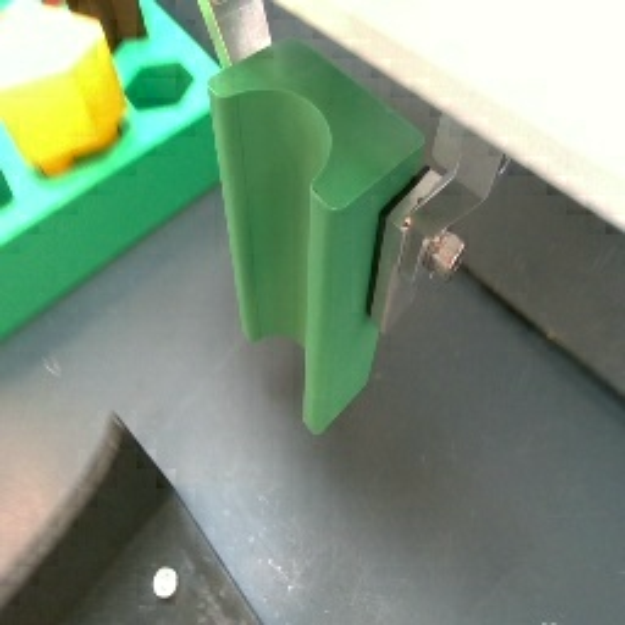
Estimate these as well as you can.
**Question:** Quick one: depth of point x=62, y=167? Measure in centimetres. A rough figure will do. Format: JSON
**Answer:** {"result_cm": 24}

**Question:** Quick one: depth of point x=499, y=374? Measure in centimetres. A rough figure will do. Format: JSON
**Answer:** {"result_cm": 23}

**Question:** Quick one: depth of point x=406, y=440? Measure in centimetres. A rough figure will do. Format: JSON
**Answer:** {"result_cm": 22}

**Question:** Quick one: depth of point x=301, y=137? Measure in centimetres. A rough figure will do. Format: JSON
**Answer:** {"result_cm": 13}

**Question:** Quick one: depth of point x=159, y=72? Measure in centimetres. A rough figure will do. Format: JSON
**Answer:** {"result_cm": 30}

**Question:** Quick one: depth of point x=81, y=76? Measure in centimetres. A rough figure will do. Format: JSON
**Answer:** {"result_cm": 21}

